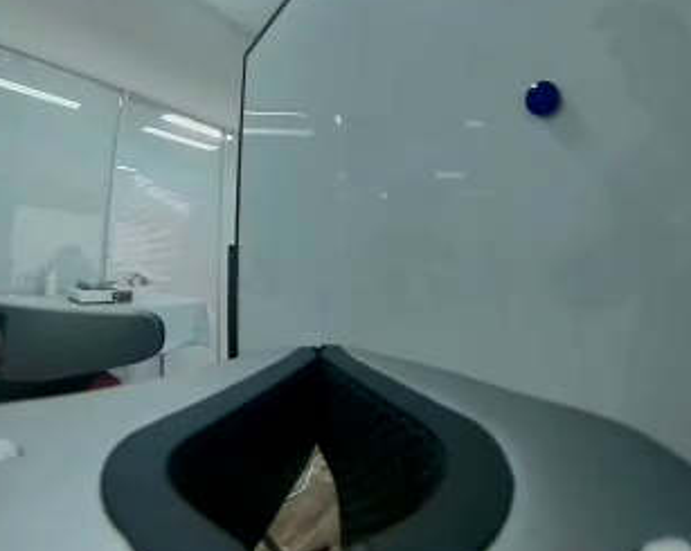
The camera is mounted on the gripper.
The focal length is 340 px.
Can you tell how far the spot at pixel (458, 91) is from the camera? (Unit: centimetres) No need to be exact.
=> About 32 cm.
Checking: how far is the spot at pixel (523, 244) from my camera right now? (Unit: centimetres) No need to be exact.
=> Looks like 29 cm.
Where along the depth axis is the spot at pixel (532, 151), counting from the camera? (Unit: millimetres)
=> Looks like 269 mm.
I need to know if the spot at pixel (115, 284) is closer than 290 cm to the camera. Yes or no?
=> Yes.
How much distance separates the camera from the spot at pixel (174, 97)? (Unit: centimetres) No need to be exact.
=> Somewhere near 238 cm.
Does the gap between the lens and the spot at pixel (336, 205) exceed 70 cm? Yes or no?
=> No.
